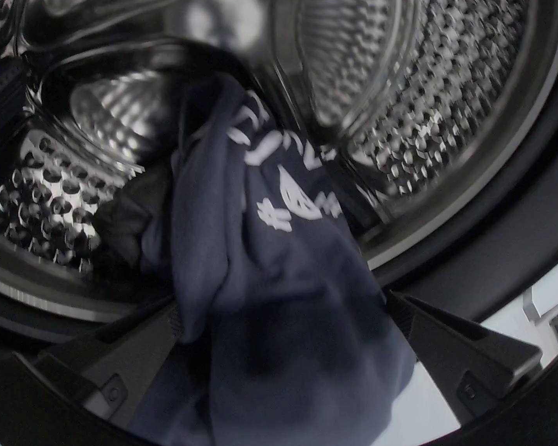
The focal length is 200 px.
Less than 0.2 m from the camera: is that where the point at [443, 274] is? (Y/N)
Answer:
Y.
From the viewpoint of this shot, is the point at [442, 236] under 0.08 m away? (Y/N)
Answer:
N.
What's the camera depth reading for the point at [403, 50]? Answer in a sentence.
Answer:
The point at [403, 50] appears at a camera distance of 0.202 m.
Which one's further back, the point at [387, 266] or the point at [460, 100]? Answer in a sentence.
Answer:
Comparing how far the point at [387, 266] and the point at [460, 100] are from the camera, the farther is the point at [460, 100].
